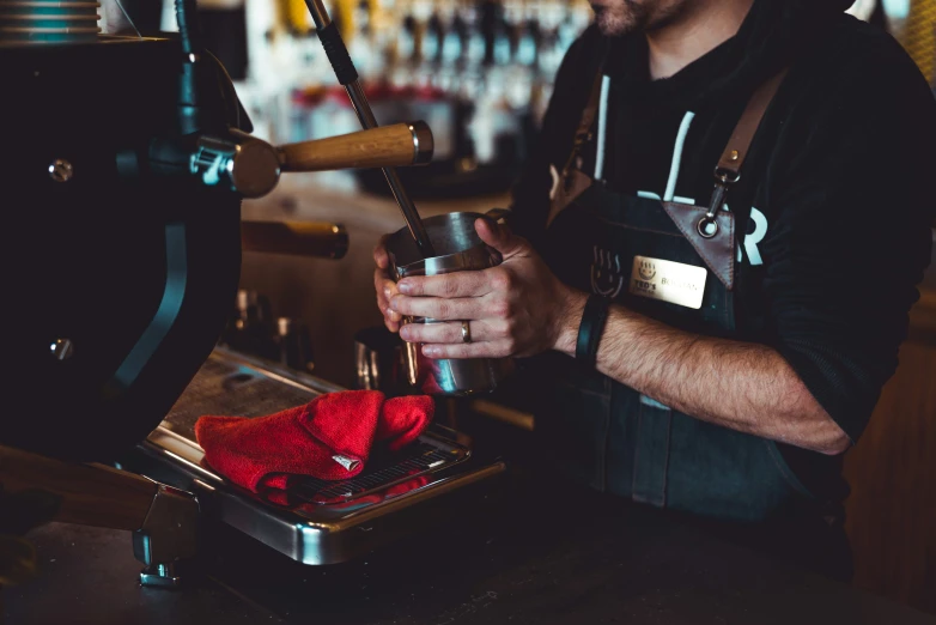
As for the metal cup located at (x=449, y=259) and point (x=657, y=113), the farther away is point (x=657, y=113).
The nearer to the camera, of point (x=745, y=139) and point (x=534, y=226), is point (x=745, y=139).
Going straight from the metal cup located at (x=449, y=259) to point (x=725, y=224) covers 1.1 ft.
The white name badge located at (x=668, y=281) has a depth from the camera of 5.3 ft.
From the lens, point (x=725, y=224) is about 5.0 ft away.
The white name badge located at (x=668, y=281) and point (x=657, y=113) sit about 0.6 ft from each other.
